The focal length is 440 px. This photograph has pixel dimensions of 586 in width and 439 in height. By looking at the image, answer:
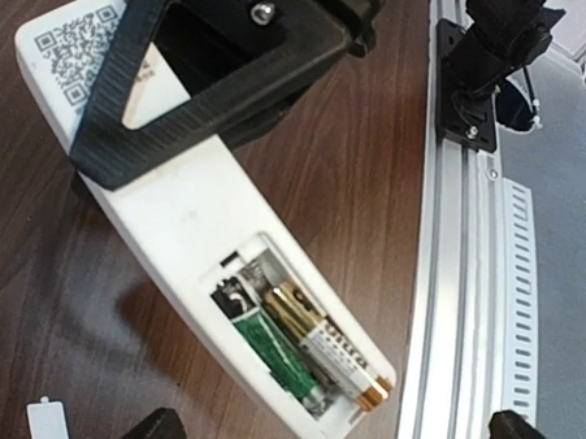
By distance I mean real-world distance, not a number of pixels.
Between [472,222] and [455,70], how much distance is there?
6.79 inches

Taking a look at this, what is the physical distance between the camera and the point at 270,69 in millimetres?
110

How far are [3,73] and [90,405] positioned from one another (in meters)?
0.279

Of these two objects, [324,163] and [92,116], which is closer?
[92,116]

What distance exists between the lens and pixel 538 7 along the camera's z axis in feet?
0.980

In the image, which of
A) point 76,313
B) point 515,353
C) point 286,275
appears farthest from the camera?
point 515,353

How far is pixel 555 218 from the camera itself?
40.1 centimetres

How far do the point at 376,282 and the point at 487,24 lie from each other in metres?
0.259

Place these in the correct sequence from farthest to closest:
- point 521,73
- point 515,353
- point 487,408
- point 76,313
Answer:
1. point 521,73
2. point 515,353
3. point 487,408
4. point 76,313

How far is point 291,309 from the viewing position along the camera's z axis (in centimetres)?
11.4

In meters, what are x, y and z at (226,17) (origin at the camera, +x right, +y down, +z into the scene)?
(-0.020, -0.058, 0.116)

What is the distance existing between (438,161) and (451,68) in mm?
121

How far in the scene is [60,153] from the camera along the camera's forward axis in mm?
295

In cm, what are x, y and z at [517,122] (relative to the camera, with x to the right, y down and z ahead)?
(25.7, -11.2, 44.9)

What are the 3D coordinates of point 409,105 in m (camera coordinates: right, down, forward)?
(0.115, -0.113, 0.412)

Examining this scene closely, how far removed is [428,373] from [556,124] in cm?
37.9

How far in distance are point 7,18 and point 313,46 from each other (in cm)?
38.9

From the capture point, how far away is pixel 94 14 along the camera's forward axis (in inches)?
4.19

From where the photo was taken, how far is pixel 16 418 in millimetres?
215

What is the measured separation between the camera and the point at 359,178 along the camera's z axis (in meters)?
0.356

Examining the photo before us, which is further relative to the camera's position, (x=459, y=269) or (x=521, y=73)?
(x=521, y=73)

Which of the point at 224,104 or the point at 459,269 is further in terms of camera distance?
the point at 459,269

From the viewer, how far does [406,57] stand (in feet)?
1.457
